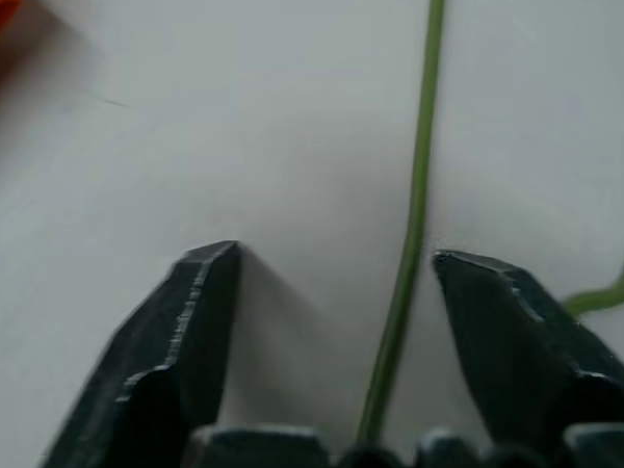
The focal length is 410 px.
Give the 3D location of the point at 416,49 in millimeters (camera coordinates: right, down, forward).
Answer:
(32, -57, 126)

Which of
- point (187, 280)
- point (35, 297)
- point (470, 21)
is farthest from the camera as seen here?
point (470, 21)

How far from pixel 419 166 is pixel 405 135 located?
10mm

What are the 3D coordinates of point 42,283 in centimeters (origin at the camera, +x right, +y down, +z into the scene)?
(-6.6, 1.2, 9.9)

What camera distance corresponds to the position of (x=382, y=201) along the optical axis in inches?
4.26

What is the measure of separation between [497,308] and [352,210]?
4.5 cm

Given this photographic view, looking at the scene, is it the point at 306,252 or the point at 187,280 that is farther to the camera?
the point at 306,252

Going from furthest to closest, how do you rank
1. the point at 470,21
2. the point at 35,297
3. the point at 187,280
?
1. the point at 470,21
2. the point at 35,297
3. the point at 187,280

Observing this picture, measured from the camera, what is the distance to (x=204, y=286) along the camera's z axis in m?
0.072

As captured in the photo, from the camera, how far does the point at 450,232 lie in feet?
0.347

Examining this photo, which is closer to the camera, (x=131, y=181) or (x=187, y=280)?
(x=187, y=280)

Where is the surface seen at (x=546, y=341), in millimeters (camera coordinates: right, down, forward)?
(35, 16, 62)

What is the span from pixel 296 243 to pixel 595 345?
0.211ft

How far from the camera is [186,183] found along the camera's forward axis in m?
0.110

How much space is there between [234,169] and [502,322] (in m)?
0.075

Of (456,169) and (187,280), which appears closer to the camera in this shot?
(187,280)

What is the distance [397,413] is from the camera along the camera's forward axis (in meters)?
0.090

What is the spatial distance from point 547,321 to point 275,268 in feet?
0.196

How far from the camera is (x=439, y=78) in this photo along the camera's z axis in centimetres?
12.3

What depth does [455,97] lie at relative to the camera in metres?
0.121

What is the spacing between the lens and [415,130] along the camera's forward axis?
0.116 meters

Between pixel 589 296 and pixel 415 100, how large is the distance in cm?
6.9

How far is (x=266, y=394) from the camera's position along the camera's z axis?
0.092m
